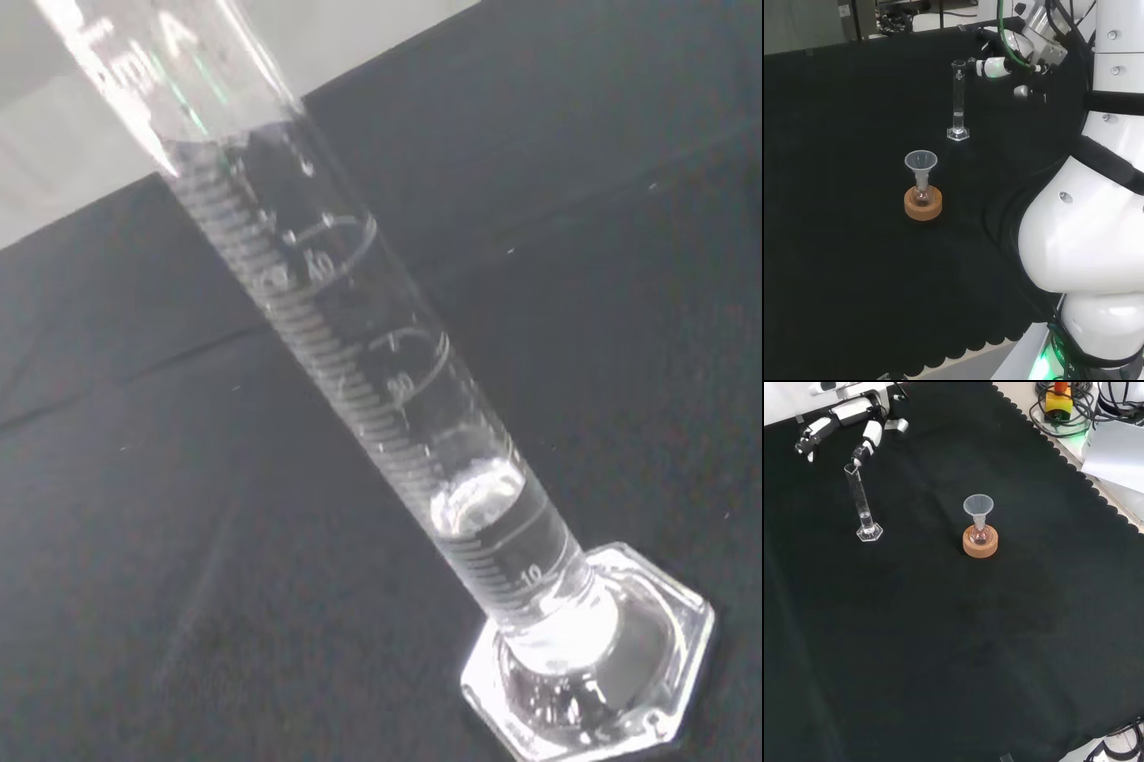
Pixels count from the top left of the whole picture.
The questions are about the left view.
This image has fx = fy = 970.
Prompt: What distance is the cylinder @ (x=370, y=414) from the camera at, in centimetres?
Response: 18.2cm

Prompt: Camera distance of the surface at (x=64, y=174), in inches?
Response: 75.5in

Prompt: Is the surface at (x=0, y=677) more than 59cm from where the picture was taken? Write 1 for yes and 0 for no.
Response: 0

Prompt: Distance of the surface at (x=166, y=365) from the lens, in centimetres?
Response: 50.1cm

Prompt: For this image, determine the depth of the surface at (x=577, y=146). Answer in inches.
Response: 17.7in

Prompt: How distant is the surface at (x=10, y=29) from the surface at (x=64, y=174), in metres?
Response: 0.295m

